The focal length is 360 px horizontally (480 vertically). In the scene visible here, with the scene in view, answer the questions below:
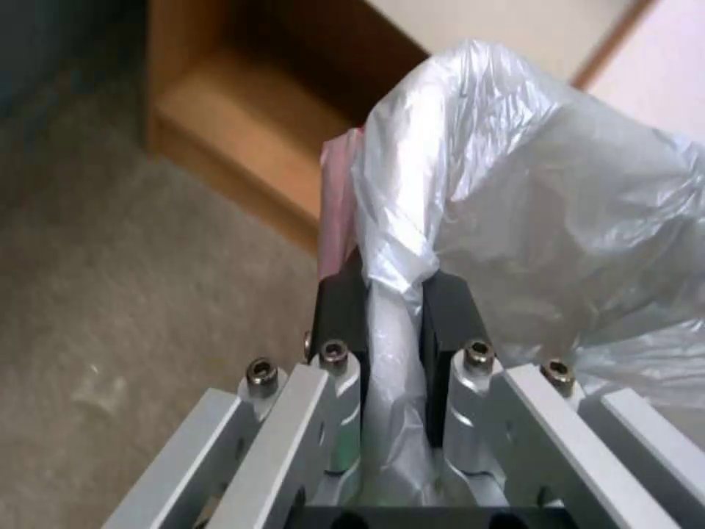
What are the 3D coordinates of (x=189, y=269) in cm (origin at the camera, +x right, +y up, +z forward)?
(-20.4, -0.5, 44.4)

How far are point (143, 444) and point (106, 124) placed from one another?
0.31 m

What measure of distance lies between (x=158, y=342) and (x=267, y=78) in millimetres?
331

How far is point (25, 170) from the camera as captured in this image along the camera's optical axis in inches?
15.63

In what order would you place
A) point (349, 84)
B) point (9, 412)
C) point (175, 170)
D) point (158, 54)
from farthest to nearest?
point (349, 84) > point (175, 170) > point (158, 54) > point (9, 412)

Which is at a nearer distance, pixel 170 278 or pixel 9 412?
pixel 9 412

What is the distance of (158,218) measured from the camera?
45.0 centimetres

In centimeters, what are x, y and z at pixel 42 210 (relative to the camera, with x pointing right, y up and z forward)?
(-34.2, 4.4, 39.0)

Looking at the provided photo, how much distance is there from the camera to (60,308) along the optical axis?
0.36 meters

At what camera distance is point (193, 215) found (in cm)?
47.3

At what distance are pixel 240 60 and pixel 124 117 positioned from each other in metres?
0.17

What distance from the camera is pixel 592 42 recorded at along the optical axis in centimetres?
29.2

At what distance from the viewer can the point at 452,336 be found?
98 millimetres

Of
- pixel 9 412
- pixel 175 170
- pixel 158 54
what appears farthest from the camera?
pixel 175 170

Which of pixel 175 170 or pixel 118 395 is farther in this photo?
pixel 175 170

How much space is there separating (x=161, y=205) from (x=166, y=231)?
1.18 inches

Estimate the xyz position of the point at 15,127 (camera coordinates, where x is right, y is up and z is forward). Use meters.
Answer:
(-0.375, 0.114, 0.393)

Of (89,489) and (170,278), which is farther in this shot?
(170,278)

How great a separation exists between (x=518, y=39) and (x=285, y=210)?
0.32 meters

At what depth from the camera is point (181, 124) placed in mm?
440

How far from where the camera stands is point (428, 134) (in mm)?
119

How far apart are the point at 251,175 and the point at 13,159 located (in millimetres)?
256

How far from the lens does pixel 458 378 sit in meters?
0.09
